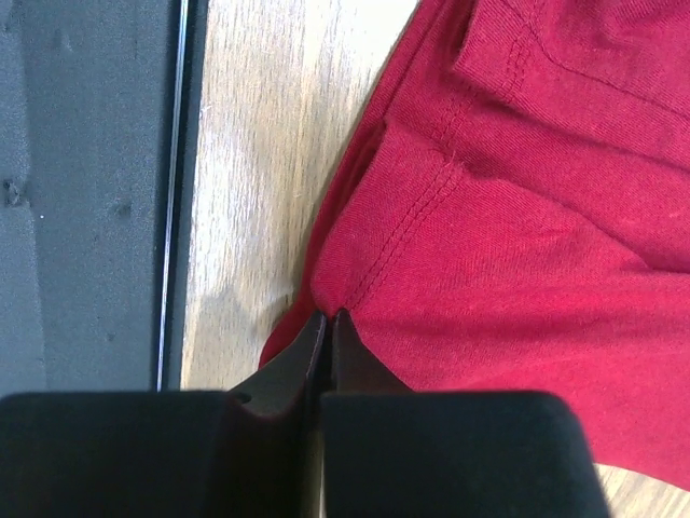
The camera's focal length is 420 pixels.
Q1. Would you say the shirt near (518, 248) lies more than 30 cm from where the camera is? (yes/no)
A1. no

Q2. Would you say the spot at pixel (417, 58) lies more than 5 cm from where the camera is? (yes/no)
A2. yes

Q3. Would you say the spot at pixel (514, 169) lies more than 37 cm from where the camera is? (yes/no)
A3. no

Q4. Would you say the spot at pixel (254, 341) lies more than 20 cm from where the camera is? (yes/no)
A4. no

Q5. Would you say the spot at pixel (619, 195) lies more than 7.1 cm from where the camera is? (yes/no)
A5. yes

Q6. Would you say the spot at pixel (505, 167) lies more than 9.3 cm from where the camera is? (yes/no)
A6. yes

